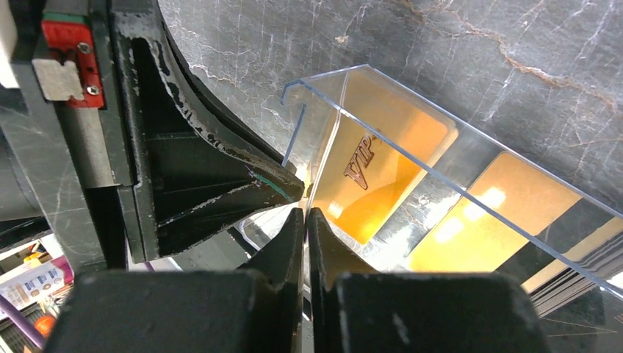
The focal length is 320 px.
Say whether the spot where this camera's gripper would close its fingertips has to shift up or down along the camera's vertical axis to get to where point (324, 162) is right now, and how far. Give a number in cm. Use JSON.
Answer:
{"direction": "up", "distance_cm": 2.6}

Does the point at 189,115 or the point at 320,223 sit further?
the point at 320,223

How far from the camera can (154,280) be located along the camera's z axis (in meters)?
0.033

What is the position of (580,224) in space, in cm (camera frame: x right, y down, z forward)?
(11.7, 2.0, 13.7)

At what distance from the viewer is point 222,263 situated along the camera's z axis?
31.2cm

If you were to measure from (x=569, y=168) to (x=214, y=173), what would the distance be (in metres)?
0.150

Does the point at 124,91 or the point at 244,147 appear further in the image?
the point at 244,147

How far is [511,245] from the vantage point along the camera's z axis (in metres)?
0.154

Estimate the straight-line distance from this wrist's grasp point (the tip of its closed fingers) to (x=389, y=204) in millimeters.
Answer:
49

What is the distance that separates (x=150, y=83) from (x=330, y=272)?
0.074 meters

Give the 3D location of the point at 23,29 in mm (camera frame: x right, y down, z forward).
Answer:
(-59, -31, 65)

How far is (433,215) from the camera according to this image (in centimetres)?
17.3

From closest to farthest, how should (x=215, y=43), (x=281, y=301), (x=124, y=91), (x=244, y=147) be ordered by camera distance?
1. (x=281, y=301)
2. (x=124, y=91)
3. (x=244, y=147)
4. (x=215, y=43)

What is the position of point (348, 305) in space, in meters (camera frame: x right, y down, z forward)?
(0.004, 0.013, 0.032)

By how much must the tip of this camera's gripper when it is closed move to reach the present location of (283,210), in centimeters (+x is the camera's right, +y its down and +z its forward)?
(-1.9, 0.8, 9.2)

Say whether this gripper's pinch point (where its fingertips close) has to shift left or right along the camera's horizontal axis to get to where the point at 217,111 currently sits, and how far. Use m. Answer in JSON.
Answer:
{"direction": "left", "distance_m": 0.038}

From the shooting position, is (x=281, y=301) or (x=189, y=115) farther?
(x=189, y=115)

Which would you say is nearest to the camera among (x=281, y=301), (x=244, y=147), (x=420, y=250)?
(x=281, y=301)

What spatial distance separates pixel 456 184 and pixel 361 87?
67 mm

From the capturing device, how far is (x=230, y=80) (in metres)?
0.217

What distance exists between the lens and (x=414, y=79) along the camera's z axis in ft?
0.500

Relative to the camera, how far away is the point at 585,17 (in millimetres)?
113

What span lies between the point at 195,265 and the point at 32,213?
0.258 m

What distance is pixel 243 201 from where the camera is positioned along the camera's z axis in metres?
0.157

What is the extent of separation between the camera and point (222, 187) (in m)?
0.141

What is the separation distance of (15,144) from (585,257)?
0.205m

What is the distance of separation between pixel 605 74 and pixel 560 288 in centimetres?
9.7
